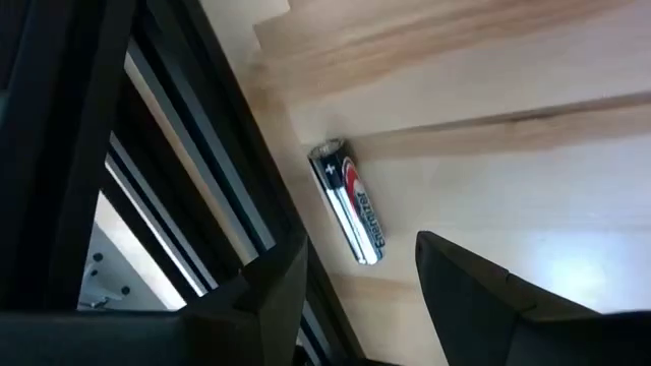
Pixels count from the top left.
the black frame rail seen at [184, 193] camera depth: 14 cm.
point [366, 292] camera distance: 16 cm.
point [507, 23] distance from the black frame rail seen at [184, 193]: 13 cm.
sensor-to-point [314, 62] distance: 10 cm.
